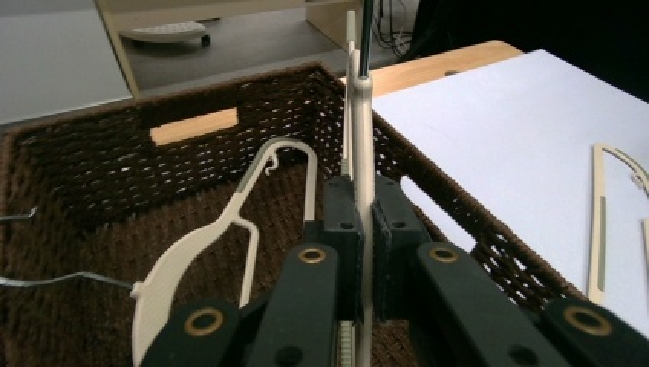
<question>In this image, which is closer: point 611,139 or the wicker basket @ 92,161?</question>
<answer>It looks like the wicker basket @ 92,161 is nearer.</answer>
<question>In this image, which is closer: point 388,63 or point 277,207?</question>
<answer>It looks like point 277,207 is nearer.</answer>
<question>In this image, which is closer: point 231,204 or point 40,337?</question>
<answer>It looks like point 40,337 is nearer.</answer>
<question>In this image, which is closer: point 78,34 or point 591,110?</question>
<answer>It looks like point 591,110 is nearer.</answer>
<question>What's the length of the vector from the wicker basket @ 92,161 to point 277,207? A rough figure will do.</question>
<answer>Roughly 7 in in a straight line.</answer>
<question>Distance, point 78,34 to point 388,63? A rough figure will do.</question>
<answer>Looks like 54 in.</answer>
